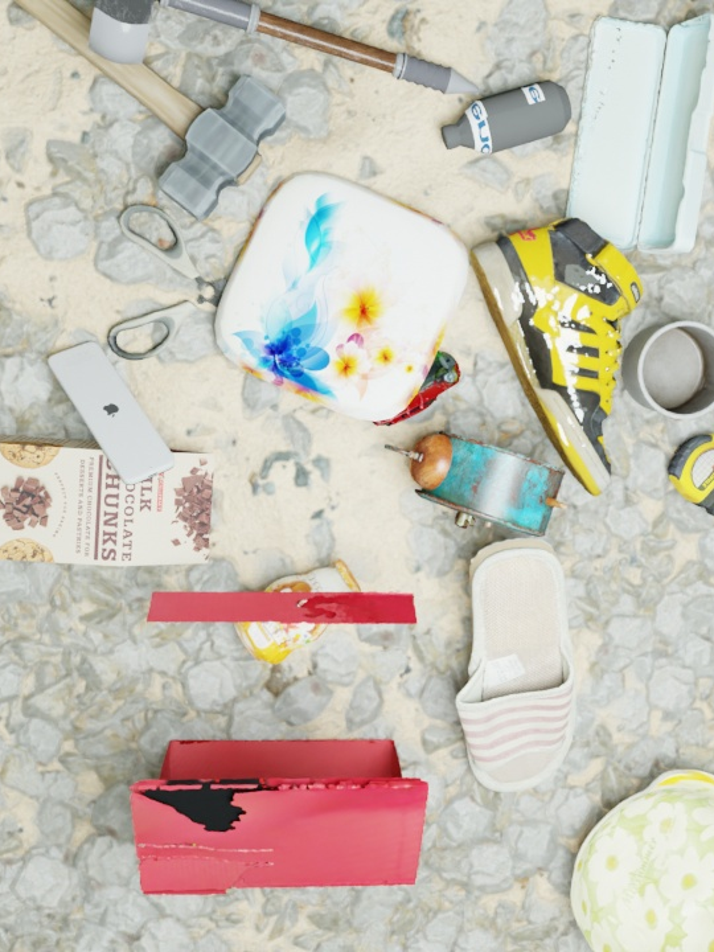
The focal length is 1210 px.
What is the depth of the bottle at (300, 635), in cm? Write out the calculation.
Opposite edges: (243, 643), (352, 573)
Physical span across the view: about 11.2 cm
Apparent span = sqrt((352 - 243)^2 + (643 - 573)^2) = 130 px
Distance from the camera = focal length * physical span / apparent span = 1210 * 11.2 / 130 = 104.2 cm
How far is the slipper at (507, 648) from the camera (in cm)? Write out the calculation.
Opposite edges: (515, 539), (515, 791)
Physical span across the view: about 22.0 cm
Apparent span = 791 - 539 = 252 px
Distance from the camera = focal length * physical span / apparent span = 1210 * 22.0 / 252 = 105.6 cm
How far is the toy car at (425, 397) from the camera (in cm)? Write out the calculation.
Opposite edges: (448, 353), (382, 426)
Physical span across the view: about 8.6 cm
Apparent span = sqrt((448 - 382)^2 + (426 - 353)^2) = 98 px
Distance from the camera = focal length * physical span / apparent span = 1210 * 8.6 / 98 = 106.2 cm
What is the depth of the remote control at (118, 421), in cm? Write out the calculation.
Opposite edges: (67, 348), (152, 476)
Physical span across the view: about 12.6 cm
Apparent span = sqrt((152 - 67)^2 + (476 - 348)^2) = 154 px
Distance from the camera = focal length * physical span / apparent span = 1210 * 12.6 / 154 = 99.0 cm
